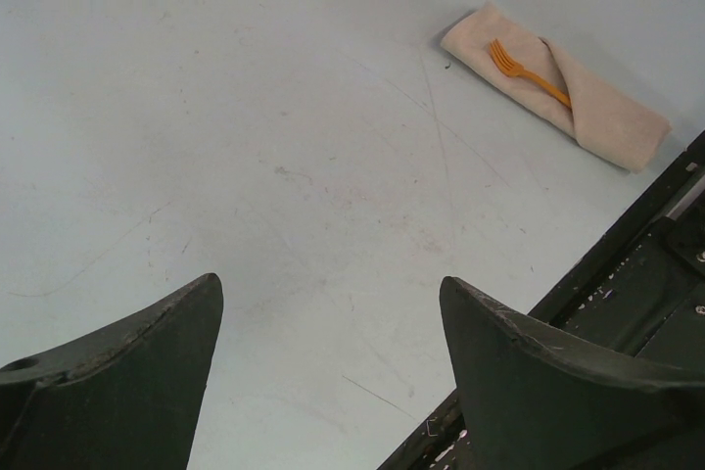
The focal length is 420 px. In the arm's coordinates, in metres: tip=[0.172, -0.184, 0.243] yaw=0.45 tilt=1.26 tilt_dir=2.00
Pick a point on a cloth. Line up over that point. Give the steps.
Cloth: pixel (614, 126)
Where the gripper would land: (321, 357)
Gap right in the image ≈ 0.311 m
Gap up in the image ≈ 0.233 m
Image right, in the arm's axes = (cos(yaw), sin(yaw)) = (cos(0.45), sin(0.45)) = (0.900, 0.435)
Image up, in the arm's axes = (-sin(yaw), cos(yaw)) = (-0.435, 0.900)
Move = gap right · image right + gap up · image up = 0.311 · (0.900, 0.435) + 0.233 · (-0.435, 0.900) = (0.179, 0.345) m
New position = tip + move = (0.172, -0.184) + (0.179, 0.345) = (0.351, 0.161) m
Distance to move = √(0.179² + 0.345²) = 0.389 m
Lined up before moving (within 0.02 m)? 0.389 ≥ 0.02, so no
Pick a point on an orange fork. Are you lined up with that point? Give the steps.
Orange fork: pixel (512, 69)
Where the gripper would land: (321, 357)
Gap right in the image ≈ 0.214 m
Gap up in the image ≈ 0.311 m
Image right, in the arm's axes = (cos(yaw), sin(yaw)) = (cos(0.45), sin(0.45)) = (0.900, 0.435)
Image up, in the arm's axes = (-sin(yaw), cos(yaw)) = (-0.435, 0.900)
Move = gap right · image right + gap up · image up = 0.214 · (0.900, 0.435) + 0.311 · (-0.435, 0.900) = (0.057, 0.373) m
New position = tip + move = (0.172, -0.184) + (0.057, 0.373) = (0.229, 0.189) m
Distance to move = √(0.057² + 0.373²) = 0.377 m
Lined up (within 0.02 m)? 0.377 ≥ 0.02, so no
